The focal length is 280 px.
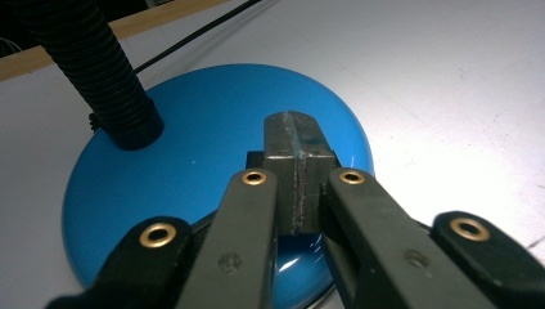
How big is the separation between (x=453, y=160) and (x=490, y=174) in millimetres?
16

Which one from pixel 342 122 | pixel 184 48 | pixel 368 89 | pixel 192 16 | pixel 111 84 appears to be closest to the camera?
pixel 111 84

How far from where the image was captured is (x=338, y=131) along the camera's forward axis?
12.3cm

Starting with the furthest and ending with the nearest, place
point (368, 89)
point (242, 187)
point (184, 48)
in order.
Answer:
1. point (184, 48)
2. point (368, 89)
3. point (242, 187)

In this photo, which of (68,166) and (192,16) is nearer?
(68,166)

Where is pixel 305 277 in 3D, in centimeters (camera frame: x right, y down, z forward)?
(1.1, 4.1, 9.3)

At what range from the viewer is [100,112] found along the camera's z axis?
11.2 centimetres

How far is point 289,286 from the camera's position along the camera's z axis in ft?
0.30

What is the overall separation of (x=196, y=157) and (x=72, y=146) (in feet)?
0.34

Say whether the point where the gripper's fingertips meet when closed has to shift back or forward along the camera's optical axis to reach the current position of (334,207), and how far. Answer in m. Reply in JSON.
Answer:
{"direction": "back", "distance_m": 0.036}

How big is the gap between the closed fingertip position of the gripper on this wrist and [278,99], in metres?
0.04

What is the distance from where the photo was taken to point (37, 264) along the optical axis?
0.13 m

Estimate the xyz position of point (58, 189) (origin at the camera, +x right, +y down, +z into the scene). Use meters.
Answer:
(-0.117, 0.019, 0.151)

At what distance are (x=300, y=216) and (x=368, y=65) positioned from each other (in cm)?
14.2

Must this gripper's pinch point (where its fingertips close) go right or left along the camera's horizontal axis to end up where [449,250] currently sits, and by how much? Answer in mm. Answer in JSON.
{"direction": "right", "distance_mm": 31}

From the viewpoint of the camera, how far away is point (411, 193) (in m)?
0.13

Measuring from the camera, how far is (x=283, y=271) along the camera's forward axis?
3.62 inches

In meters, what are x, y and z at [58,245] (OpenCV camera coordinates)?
(-0.101, 0.043, 0.131)

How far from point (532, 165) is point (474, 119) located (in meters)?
0.03

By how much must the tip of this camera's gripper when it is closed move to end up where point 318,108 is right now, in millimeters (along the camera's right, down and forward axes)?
(17, -17, 25)

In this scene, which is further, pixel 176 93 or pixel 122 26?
pixel 122 26

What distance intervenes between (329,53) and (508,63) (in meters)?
0.11

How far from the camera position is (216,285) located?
4.5 centimetres

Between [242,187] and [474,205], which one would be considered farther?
[474,205]

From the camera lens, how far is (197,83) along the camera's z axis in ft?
0.51

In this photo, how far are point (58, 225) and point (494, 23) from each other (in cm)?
30.2

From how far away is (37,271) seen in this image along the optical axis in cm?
12.4
